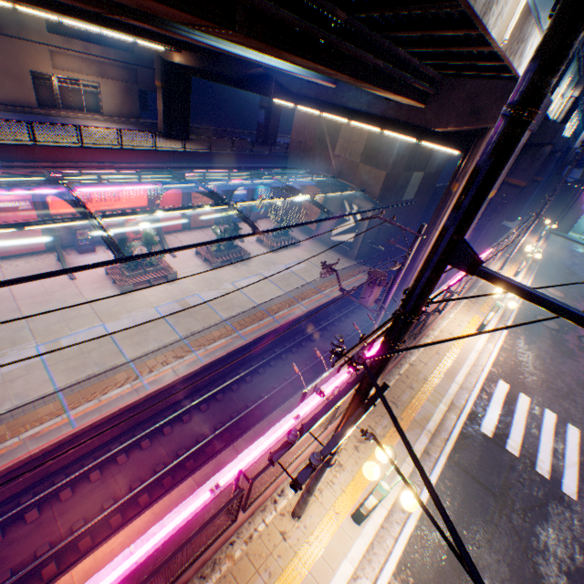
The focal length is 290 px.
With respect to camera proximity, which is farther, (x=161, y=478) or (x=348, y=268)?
(x=348, y=268)

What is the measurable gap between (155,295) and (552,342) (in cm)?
2289

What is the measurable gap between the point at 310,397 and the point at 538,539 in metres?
6.13

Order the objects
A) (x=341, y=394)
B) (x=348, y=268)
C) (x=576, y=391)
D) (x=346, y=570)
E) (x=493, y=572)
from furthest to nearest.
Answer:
1. (x=348, y=268)
2. (x=576, y=391)
3. (x=493, y=572)
4. (x=346, y=570)
5. (x=341, y=394)

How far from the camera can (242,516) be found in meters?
5.28

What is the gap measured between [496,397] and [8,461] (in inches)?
704

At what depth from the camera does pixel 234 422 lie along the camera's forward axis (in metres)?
14.9

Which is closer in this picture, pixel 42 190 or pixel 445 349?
pixel 445 349

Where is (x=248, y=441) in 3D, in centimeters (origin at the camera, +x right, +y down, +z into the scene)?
(-196, 673, 1318)

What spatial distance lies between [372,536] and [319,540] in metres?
1.15

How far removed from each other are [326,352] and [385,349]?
1779 centimetres

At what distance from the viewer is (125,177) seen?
18312mm

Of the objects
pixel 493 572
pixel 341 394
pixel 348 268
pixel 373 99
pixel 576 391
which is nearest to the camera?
pixel 341 394

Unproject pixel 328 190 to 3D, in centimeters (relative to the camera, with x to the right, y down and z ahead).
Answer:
(380, -1073, 3080)

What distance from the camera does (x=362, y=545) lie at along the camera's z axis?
586 centimetres

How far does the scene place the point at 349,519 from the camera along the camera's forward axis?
618 centimetres

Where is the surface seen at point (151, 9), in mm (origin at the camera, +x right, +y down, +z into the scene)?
(-2904, -5856, 6055)

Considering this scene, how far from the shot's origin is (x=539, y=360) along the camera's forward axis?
42.1 ft

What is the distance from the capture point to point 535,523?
7129mm

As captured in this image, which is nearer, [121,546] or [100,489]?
[121,546]

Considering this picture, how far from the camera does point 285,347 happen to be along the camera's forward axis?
2023cm

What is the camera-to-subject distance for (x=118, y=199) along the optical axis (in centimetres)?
2239

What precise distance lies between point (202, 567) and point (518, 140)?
7320mm
